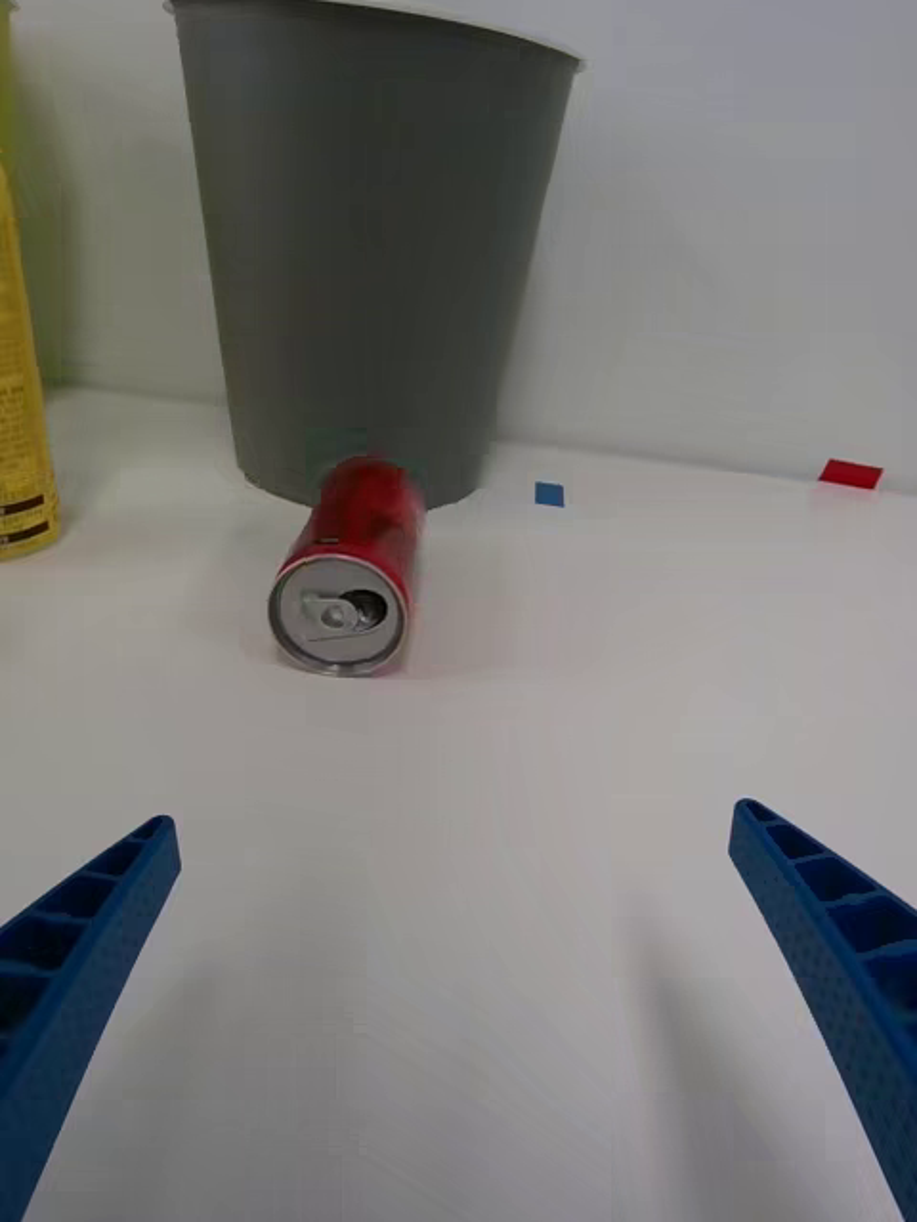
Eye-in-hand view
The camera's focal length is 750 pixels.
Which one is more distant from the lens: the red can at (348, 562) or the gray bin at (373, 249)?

Farther: the gray bin

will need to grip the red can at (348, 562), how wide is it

The red can at (348, 562): about 5 cm.

